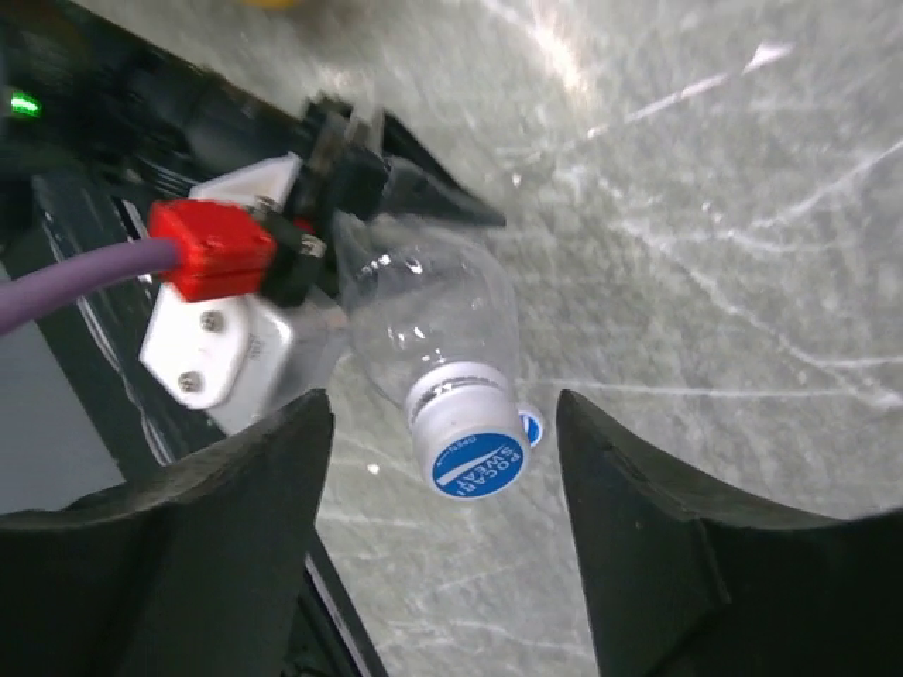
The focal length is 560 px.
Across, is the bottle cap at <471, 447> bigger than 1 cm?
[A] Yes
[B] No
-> [A]
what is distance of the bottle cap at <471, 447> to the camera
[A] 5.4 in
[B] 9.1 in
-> [A]
